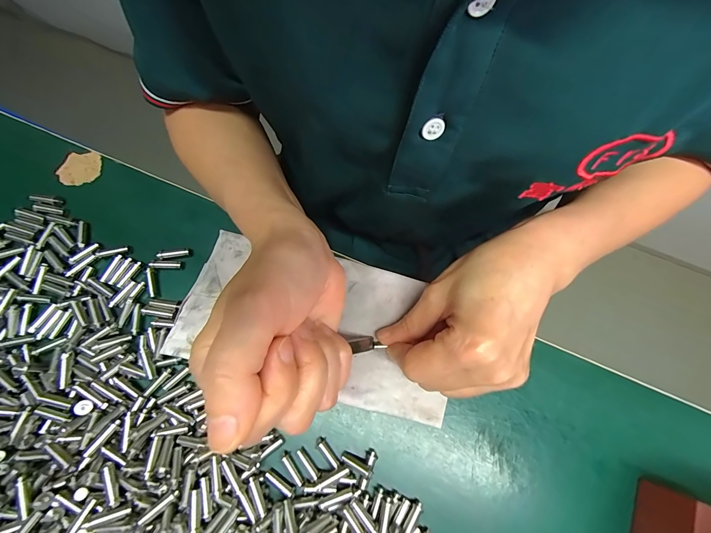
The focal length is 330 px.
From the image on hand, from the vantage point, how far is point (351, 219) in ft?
0.927

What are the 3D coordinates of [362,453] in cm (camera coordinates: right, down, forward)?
(0.5, 11.9, 20.8)

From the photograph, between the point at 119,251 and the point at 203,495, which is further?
the point at 119,251

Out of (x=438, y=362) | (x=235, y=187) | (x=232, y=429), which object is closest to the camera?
(x=232, y=429)

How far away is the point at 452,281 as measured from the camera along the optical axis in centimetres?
18.6

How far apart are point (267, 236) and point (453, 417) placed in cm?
16.4

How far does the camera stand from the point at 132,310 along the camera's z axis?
21.5cm

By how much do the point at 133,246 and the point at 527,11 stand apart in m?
0.258

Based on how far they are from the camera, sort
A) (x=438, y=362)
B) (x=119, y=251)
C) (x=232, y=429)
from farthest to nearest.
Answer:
(x=119, y=251)
(x=438, y=362)
(x=232, y=429)

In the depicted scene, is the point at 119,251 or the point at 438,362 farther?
the point at 119,251

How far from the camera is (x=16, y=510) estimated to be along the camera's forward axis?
0.168m

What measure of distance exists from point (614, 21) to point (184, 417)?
27.7cm

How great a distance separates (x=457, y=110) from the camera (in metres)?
0.143

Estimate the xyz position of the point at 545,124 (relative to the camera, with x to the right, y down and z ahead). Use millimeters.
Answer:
(83, -62, 143)

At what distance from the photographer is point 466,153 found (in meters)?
0.162

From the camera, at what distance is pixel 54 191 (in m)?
0.236

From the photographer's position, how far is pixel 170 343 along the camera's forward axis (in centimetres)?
20.4

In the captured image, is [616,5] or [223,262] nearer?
[616,5]

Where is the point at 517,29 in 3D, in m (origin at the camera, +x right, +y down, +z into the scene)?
(0.059, -0.087, 0.120)

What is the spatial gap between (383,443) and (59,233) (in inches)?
10.25

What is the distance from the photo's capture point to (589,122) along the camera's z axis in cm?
13.9

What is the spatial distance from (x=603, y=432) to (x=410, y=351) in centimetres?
15.5

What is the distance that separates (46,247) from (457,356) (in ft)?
0.905
